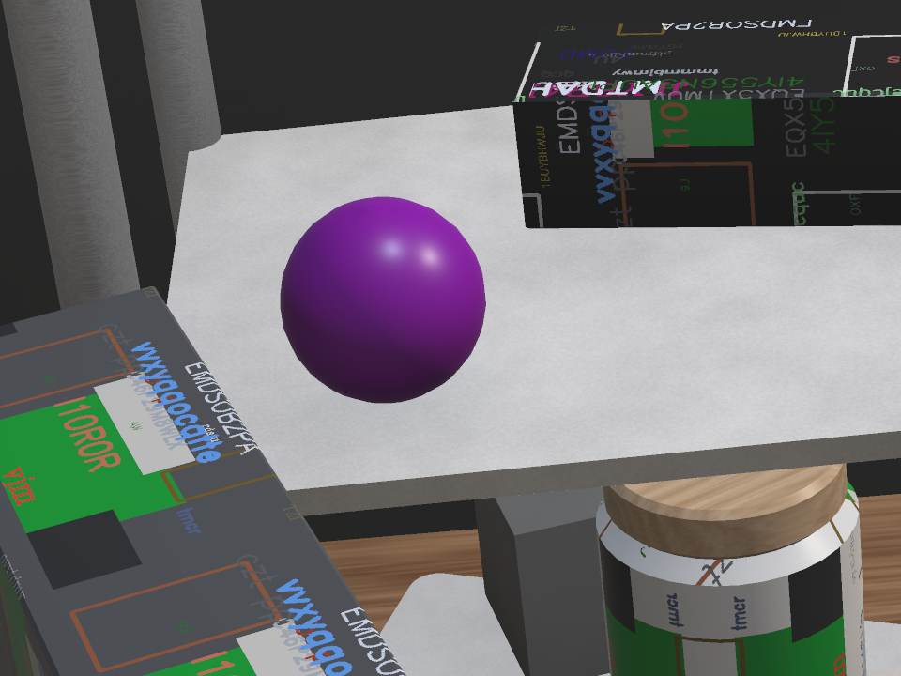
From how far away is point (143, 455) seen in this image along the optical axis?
1.816ft

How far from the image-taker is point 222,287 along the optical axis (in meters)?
0.75

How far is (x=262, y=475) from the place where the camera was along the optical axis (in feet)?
1.78

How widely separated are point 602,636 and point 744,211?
225 mm

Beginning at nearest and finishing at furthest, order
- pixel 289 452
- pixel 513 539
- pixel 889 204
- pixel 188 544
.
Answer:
pixel 188 544, pixel 289 452, pixel 889 204, pixel 513 539

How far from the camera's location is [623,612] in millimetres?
795

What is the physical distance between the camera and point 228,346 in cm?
72.3

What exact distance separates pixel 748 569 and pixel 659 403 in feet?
0.35

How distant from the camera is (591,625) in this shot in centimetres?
92.9

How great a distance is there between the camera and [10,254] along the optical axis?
1.21m

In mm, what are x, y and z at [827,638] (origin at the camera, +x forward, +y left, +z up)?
(789, -98, -79)

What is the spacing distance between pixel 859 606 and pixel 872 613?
6.23 inches

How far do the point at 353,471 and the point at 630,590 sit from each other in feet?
0.47

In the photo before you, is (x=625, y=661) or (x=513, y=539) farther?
(x=513, y=539)

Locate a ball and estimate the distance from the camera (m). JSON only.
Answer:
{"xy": [382, 299], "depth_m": 0.662}

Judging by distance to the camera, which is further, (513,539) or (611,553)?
(513,539)

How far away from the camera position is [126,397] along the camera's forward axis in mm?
573

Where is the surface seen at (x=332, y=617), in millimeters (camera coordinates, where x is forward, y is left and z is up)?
(501, 20, -46)
